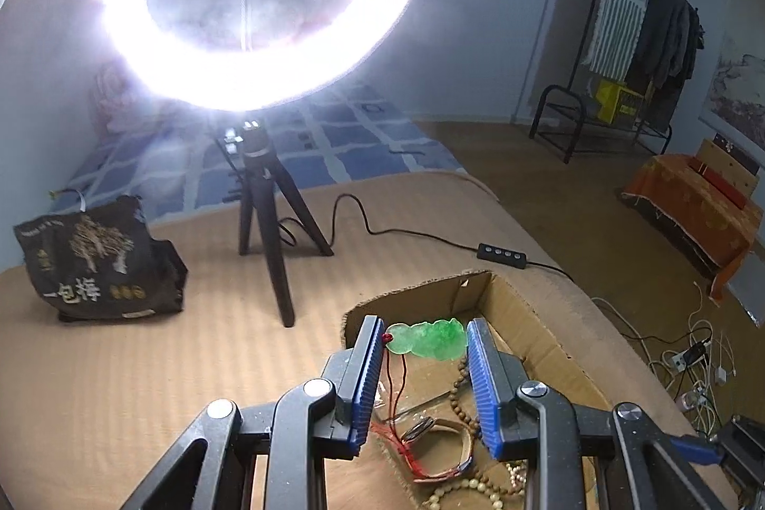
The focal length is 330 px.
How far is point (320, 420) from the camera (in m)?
0.070
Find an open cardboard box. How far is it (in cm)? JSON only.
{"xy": [545, 337], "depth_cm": 28.2}
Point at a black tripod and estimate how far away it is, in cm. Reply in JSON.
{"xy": [269, 239], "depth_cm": 28.5}
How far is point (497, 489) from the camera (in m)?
0.203
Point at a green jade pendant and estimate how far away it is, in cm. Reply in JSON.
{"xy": [428, 337], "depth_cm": 11.8}
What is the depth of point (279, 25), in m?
0.185
